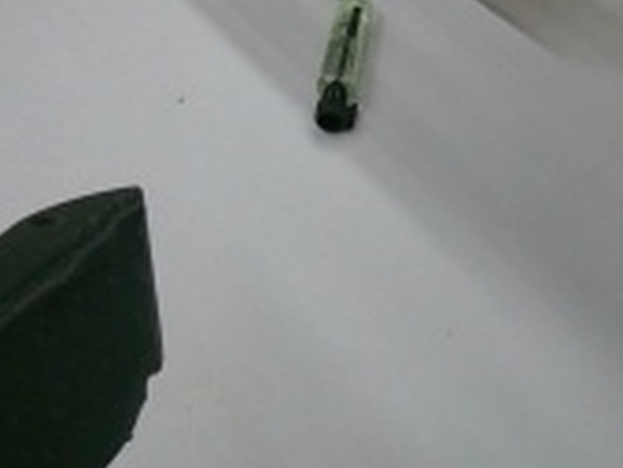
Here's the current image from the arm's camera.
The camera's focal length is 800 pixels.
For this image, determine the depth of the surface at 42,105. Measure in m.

0.219

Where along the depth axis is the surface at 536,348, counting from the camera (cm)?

15.8

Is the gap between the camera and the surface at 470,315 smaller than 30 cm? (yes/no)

yes

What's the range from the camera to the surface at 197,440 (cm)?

15.7

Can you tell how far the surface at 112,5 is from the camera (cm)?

24.4

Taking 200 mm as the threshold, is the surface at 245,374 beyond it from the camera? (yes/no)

no

